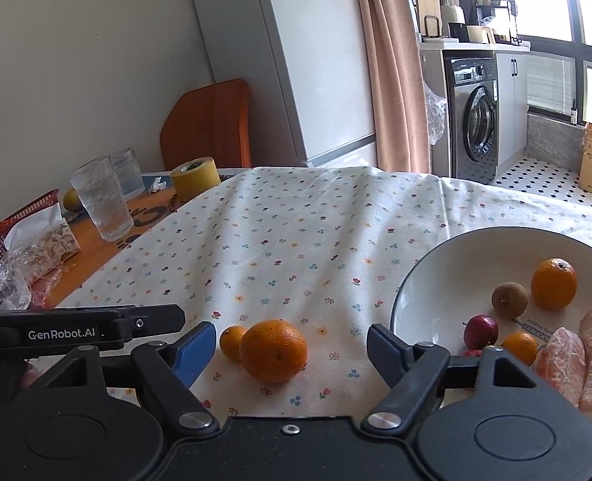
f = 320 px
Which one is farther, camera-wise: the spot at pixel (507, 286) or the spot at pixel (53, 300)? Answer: The spot at pixel (53, 300) is farther.
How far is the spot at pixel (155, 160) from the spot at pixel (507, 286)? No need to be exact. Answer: Around 131 centimeters, point to point.
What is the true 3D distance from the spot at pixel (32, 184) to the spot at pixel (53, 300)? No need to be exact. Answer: approx 95 centimeters
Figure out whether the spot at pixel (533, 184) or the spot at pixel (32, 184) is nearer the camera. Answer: The spot at pixel (32, 184), it seems.
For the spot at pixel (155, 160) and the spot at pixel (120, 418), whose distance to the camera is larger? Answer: Probably the spot at pixel (155, 160).
